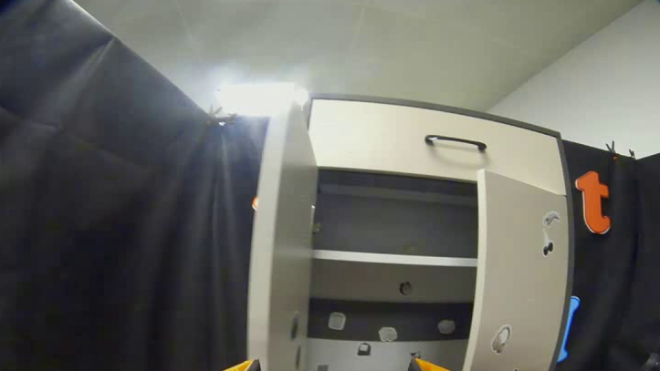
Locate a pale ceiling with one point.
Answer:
[392, 13]

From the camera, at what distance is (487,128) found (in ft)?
1.597

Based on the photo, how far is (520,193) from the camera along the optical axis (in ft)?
1.272

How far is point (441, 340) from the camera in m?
0.601

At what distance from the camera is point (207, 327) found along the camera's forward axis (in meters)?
0.563

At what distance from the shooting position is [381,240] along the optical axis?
2.235 ft

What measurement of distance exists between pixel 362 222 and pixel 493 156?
35.4 centimetres

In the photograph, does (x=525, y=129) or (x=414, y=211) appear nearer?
(x=525, y=129)

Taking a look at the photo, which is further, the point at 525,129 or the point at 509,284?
the point at 525,129

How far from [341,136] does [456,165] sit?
201mm

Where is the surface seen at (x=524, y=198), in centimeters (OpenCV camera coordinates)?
(30.4, 0.9, 38.7)

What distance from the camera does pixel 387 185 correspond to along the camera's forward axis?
531 millimetres

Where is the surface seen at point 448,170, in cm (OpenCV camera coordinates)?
(19.7, -3.5, 46.2)

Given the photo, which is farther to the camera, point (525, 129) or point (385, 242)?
point (385, 242)

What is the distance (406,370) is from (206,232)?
0.645 meters

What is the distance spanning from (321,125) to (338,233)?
0.316m

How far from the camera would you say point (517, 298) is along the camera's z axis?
0.331m

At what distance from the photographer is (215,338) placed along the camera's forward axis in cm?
55.2
